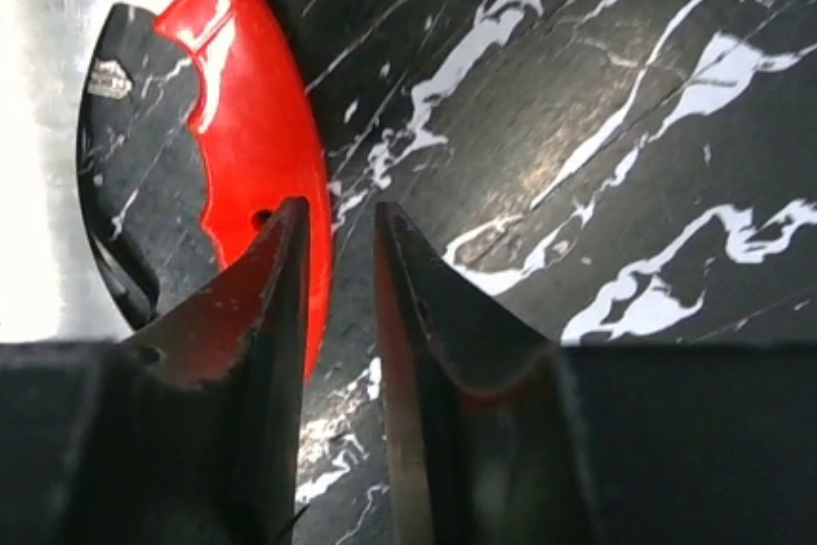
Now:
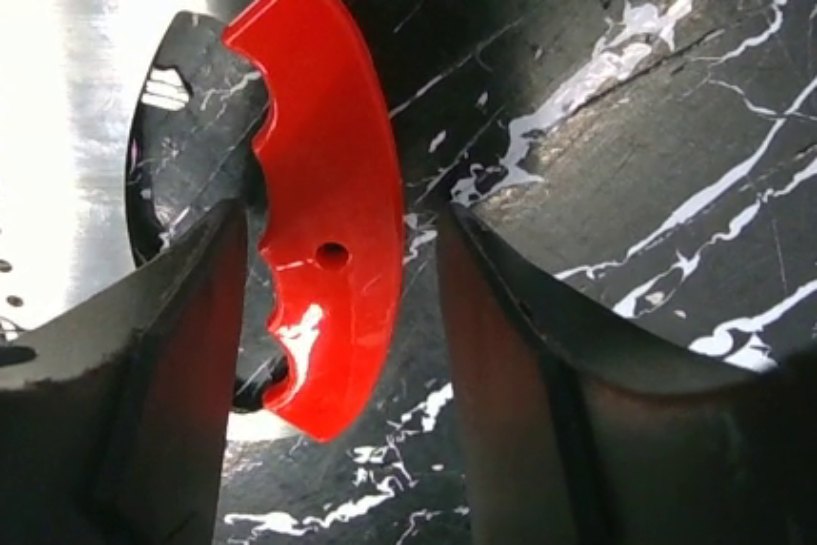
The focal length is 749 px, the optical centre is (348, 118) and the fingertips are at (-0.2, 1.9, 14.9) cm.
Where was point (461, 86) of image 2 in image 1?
[366, 59]
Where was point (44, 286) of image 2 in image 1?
[8, 275]
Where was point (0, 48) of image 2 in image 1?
out of view
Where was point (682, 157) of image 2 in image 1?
[564, 110]
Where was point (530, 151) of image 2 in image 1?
[432, 114]
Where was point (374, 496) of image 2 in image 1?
[331, 473]
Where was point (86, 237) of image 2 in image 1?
[45, 221]
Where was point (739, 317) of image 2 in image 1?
[638, 260]
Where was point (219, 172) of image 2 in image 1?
[162, 154]
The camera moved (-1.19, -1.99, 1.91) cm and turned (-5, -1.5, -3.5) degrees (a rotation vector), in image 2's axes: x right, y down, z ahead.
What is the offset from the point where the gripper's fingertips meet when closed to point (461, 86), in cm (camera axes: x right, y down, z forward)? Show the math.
Match in image 1: (366, 59)
Lens distortion: small
Without the rotation = (366, 59) rotated by (5, 1.5, 3.5) degrees = (392, -6)
Parallax in y = -6 - 86 = -92 px
Pixels from centre = -6 - 118 = -124 px
Depth = (focal length · move down - pixels from centre · move ahead) / parallax = (749 · (-1.99) - (-124) · 1.91) / (-92) = (-1490.51 - (-236.84)) / (-92) = -1253.67 / (-92) = 13.6 cm
Right of the camera = (x - centre x) · depth / focal length = (461 - 348) · 13.6 / 749 = 2.1 cm
Down from the camera = (y - centre y) · depth / focal length = (86 - 118) · 13.6 / 749 = -0.6 cm
Offset = (right, down, depth) - fingertips = (2.1, -0.6, 13.6) - (-0.2, 1.9, 14.9) = (2.3, -2.5, -1.3) cm
Between the fingers? no
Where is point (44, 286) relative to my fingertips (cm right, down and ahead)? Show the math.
Match in image 1: (8, 275)
Lens distortion: small
Without the rotation = (8, 275) rotated by (5, 1.5, 3.5) degrees = (29, 187)
Parallax in y = 187 - 286 = -99 px
Pixels from centre = 187 - 118 = 69 px
Depth = (focal length · move down - pixels from centre · move ahead) / parallax = (749 · (-1.99) - 69 · 1.91) / (-99) = (-1490.51 - 131.79) / (-99) = -1622.3 / (-99) = 16.4 cm
Right of the camera = (x - centre x) · depth / focal length = (44 - 348) · 16.4 / 749 = -6.7 cm
Down from the camera = (y - centre y) · depth / focal length = (286 - 118) · 16.4 / 749 = 3.7 cm
Offset = (right, down, depth) - fingertips = (-6.7, 3.7, 16.4) - (-0.2, 1.9, 14.9) = (-6.5, 1.8, 1.5) cm
Between the fingers? no
